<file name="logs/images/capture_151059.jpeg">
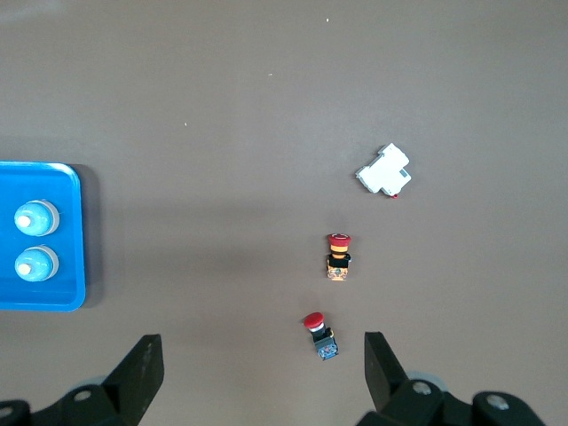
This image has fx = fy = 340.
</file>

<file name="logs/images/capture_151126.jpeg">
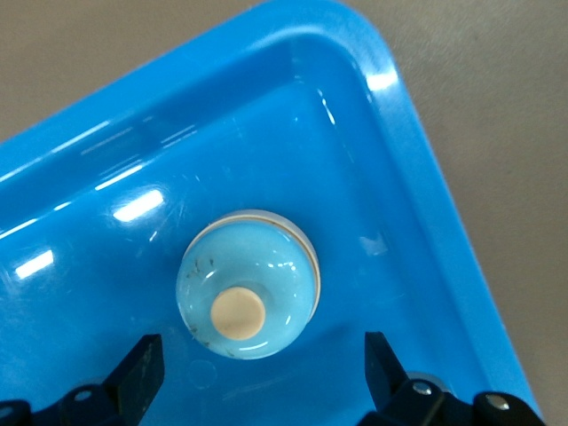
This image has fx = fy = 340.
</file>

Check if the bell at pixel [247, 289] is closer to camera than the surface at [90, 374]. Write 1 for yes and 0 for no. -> 1
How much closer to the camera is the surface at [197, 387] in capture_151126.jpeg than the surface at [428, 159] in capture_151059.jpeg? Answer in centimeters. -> 41.2 cm.
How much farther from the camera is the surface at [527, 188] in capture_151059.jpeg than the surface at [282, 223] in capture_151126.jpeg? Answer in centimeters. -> 44.0 cm.
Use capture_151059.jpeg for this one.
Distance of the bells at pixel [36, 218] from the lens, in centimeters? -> ~57.8 cm.
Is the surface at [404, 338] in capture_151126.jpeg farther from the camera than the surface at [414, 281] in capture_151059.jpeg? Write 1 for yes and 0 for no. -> 0
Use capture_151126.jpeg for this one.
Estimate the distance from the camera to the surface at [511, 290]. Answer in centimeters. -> ~16.5 cm.
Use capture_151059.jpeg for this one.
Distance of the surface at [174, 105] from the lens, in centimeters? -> ~58.6 cm.
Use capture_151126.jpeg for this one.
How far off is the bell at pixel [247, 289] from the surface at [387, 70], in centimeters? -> ~9.3 cm.
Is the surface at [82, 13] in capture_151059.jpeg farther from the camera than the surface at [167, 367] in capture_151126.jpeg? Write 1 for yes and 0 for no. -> 1
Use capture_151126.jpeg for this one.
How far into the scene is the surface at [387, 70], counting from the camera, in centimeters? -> ~12.0 cm.
